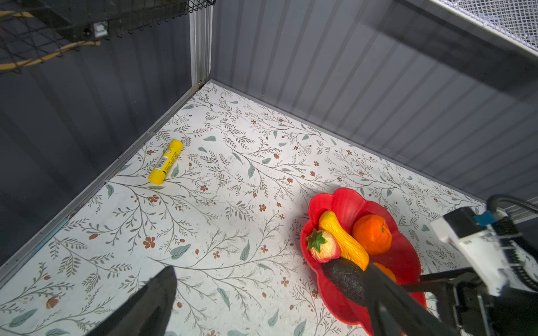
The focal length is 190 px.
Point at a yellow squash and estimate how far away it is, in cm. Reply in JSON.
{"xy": [354, 252], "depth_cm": 35.7}
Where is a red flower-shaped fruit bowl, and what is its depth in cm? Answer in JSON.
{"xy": [348, 204], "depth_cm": 43.3}
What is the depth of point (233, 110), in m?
0.553
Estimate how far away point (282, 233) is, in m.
0.382
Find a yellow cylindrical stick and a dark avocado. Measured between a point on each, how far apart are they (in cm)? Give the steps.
Yellow cylindrical stick: at (163, 166), depth ≈ 36.5 cm
Dark avocado: at (342, 271), depth ≈ 32.8 cm
Offset across the image ≈ 37.4 cm
Depth offset = 36.5 - 32.8 = 3.7 cm
Total distance = √(offset across the image² + depth offset²) = √(37.4² + 3.7²) = 37.6 cm
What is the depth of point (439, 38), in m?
0.432
